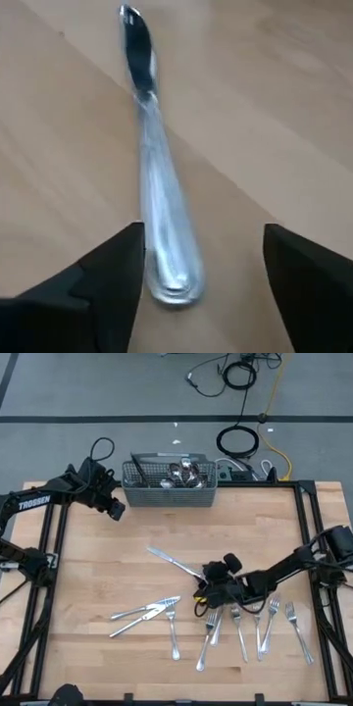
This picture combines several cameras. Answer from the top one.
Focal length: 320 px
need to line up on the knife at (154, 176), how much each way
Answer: 0.020 metres left and 0.006 metres up should do it.
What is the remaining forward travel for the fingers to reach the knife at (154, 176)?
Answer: Roughly 0.037 metres.
